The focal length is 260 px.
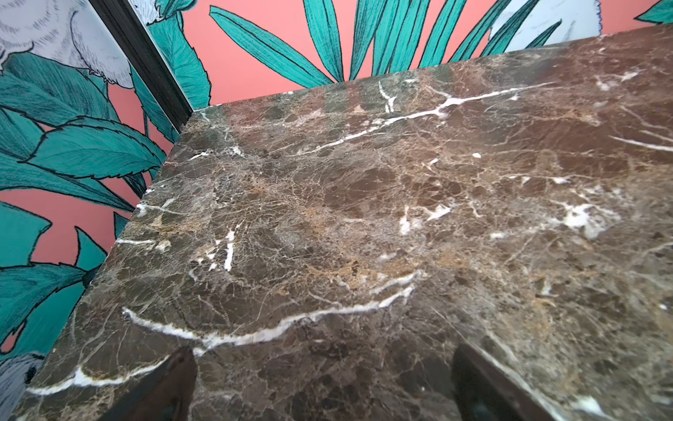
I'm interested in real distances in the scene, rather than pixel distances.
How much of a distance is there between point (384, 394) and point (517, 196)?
16.8cm

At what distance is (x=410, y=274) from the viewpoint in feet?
0.599

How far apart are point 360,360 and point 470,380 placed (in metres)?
0.080

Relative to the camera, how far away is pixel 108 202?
0.300 meters

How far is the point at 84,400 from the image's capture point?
16.2cm

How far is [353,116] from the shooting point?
12.28 inches

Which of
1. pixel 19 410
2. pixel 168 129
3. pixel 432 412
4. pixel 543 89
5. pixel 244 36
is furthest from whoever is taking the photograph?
pixel 168 129

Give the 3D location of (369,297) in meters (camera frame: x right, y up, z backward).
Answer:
(0.022, -0.055, -0.177)

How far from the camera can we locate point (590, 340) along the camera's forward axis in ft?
0.480

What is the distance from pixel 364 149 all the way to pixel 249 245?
14.4 centimetres

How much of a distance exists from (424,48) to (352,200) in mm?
269

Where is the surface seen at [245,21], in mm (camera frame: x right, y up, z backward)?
(-125, 240, -349)

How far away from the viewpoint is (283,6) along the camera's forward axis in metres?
0.339

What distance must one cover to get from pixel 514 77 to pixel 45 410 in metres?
0.496

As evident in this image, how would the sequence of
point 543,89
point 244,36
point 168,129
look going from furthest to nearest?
point 168,129, point 244,36, point 543,89

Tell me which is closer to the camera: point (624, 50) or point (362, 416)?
point (362, 416)

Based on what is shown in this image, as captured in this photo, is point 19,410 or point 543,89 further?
point 543,89

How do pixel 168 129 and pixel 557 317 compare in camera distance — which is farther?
pixel 168 129

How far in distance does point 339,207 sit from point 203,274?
0.125 m

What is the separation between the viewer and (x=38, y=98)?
0.799 feet

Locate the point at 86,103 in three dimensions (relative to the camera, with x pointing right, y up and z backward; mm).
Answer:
(-289, 116, -287)

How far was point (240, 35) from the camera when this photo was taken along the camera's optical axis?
0.360m

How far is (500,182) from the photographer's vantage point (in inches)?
8.65
